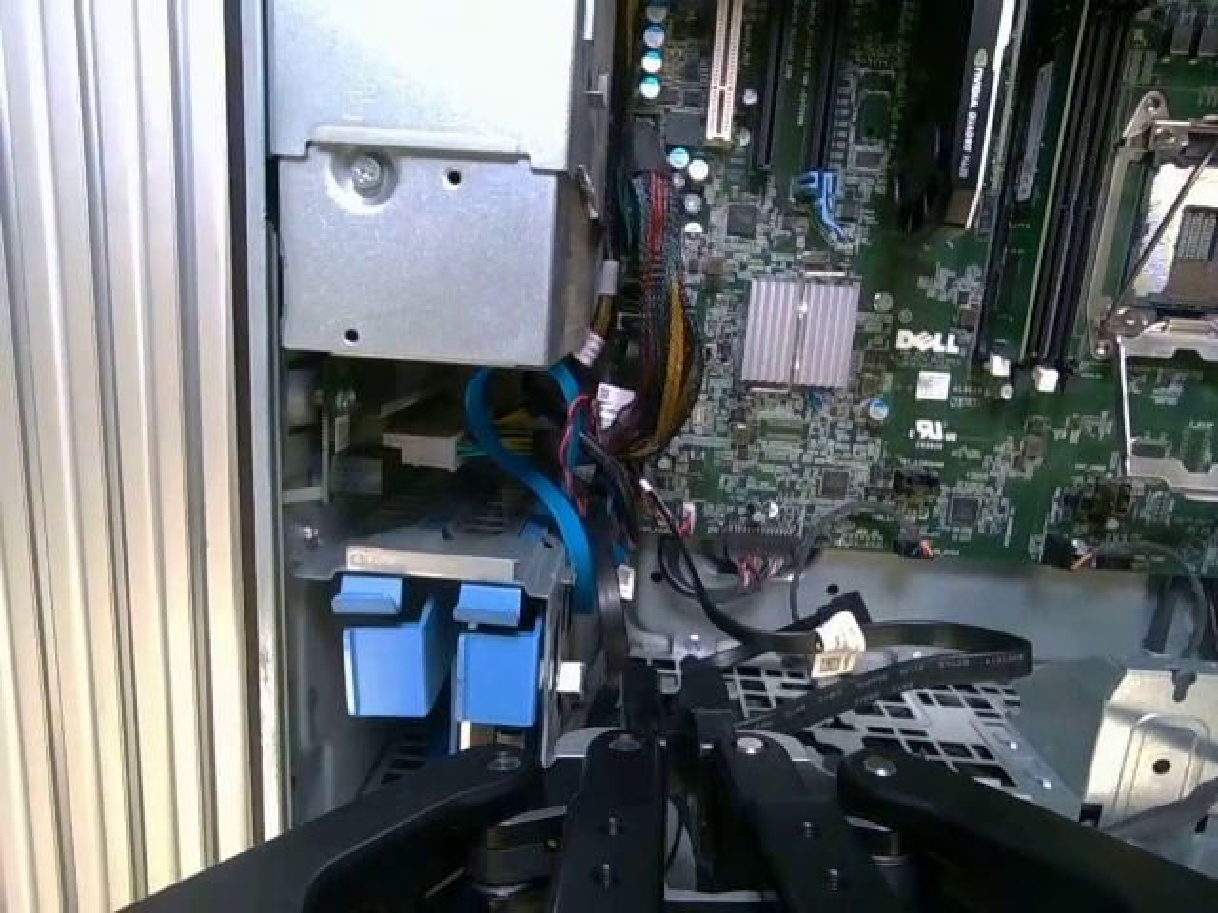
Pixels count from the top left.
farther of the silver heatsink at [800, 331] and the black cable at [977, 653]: the silver heatsink
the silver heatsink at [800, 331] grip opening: 43 millimetres
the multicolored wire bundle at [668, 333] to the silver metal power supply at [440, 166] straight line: 96 millimetres
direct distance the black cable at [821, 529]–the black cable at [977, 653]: 136 millimetres
